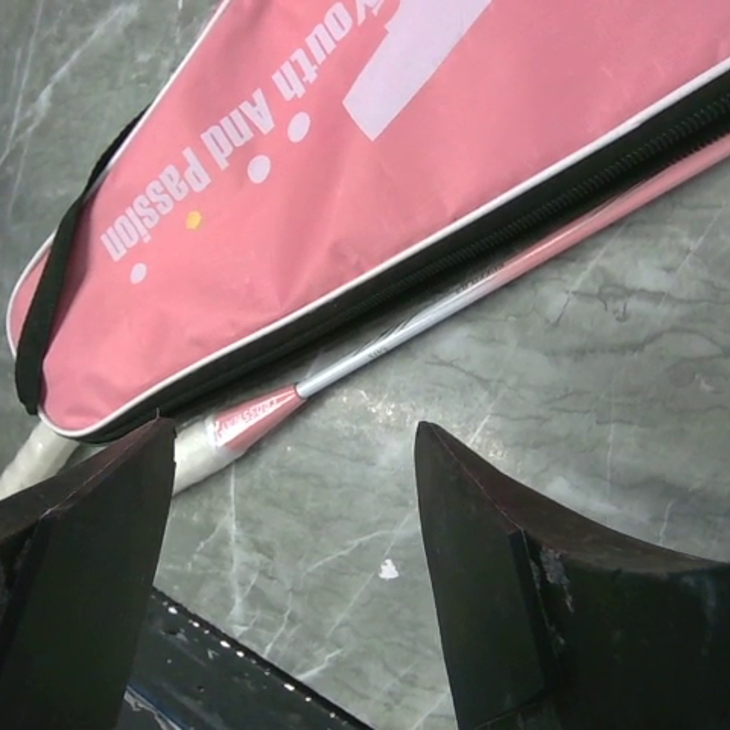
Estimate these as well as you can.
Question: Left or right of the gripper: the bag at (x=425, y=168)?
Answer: Right

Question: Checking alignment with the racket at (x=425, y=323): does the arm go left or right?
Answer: Right

